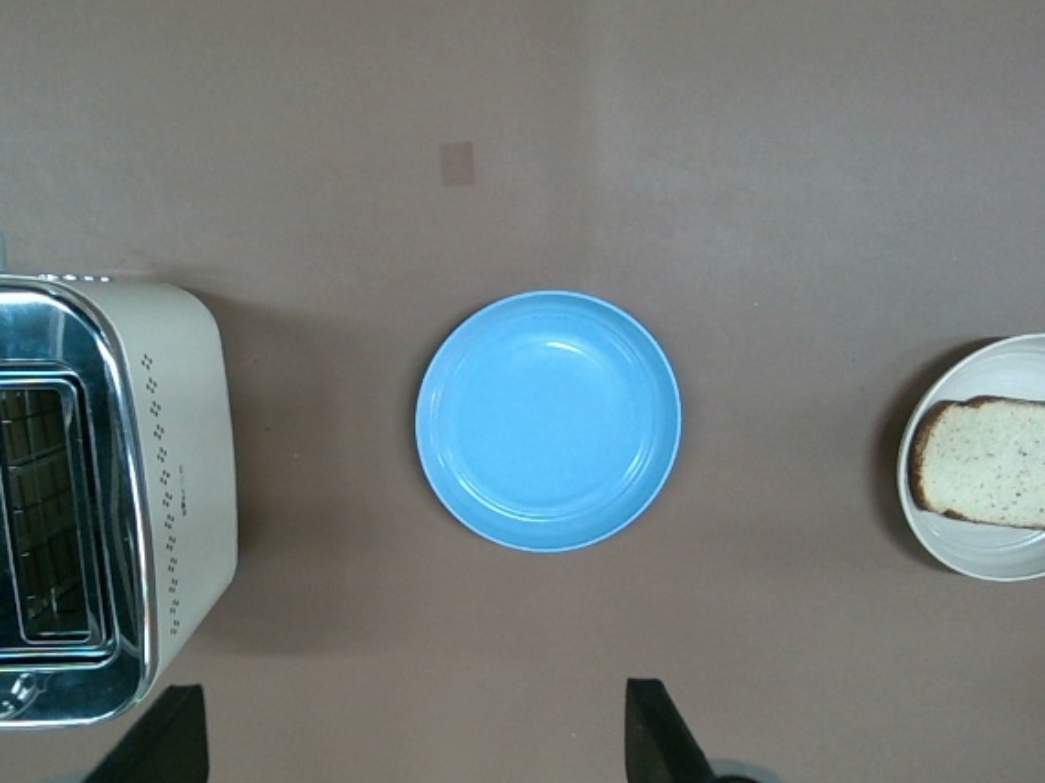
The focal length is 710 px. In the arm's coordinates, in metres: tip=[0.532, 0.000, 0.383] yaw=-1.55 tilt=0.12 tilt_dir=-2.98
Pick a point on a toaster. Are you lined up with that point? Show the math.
Toaster: pixel (83, 385)
Where the gripper would land: (443, 411)
Gap right in the picture ≈ -0.179 m
Gap up in the picture ≈ 0.048 m
Picture right, in the arm's axes = (cos(yaw), sin(yaw)) = (cos(-1.55), sin(-1.55)) = (0.021, -1.000)
Picture up, in the arm's axes = (-sin(yaw), cos(yaw)) = (1.000, 0.021)
Move = gap right * picture right + gap up * picture up = -0.179 * (0.021, -1.000) + 0.048 * (1.000, 0.021) = (0.044, 0.180) m
Target = tip + move = (0.532, 0.000) + (0.044, 0.180) = (0.576, 0.180) m
Length of the move = sqrt(0.044^2 + 0.180^2) = 0.185 m
Lined up (within 0.02 m)? 0.185 >= 0.02, so no
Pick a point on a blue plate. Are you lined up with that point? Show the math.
Blue plate: pixel (546, 414)
Where the gripper would land: (443, 411)
Gap right in the picture ≈ 0.079 m
Gap up in the picture ≈ -0.005 m
Picture right, in the arm's axes = (cos(yaw), sin(yaw)) = (cos(-1.55), sin(-1.55)) = (0.021, -1.000)
Picture up, in the arm's axes = (-sin(yaw), cos(yaw)) = (1.000, 0.021)
Move = gap right * picture right + gap up * picture up = 0.079 * (0.021, -1.000) + (-0.005) * (1.000, 0.021) = (-0.003, -0.079) m
Target = tip + move = (0.532, 0.000) + (-0.003, -0.079) = (0.529, -0.079) m
Length of the move = sqrt((-0.003)^2 + (-0.079)^2) = 0.079 m
Lined up (within 0.02 m)? 0.079 >= 0.02, so no
